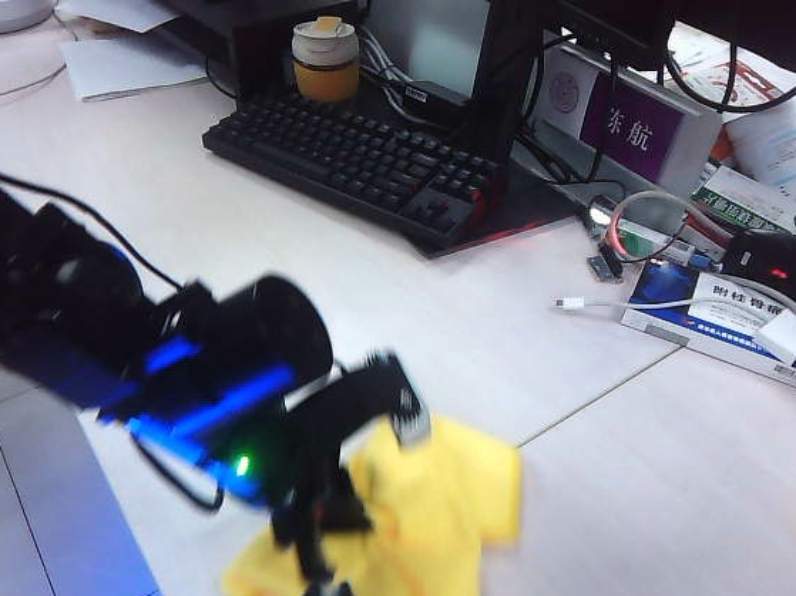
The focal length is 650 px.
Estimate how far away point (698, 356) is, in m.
0.614
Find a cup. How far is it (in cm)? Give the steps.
Pixel: (325, 43)
Edges: (294, 59), (358, 59)
Size in pixels = 358 - 294 = 64 px
Physical size: about 8.1 cm
Distance from the camera = focal length * physical size / size in pixels = 650 * 8.1 / 64 = 82.3 cm
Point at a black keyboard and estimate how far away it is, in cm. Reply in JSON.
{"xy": [400, 178], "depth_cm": 72.3}
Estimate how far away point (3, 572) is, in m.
1.231
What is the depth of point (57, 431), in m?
1.468
